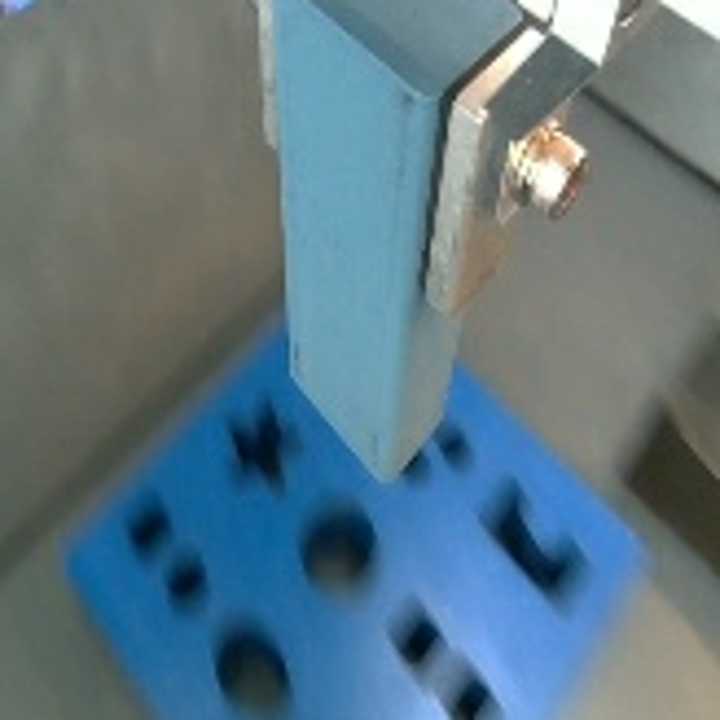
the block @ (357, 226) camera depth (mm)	142
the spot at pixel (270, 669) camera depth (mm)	386
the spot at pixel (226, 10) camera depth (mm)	463
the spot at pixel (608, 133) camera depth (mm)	607
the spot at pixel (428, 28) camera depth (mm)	119
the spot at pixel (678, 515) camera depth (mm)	433
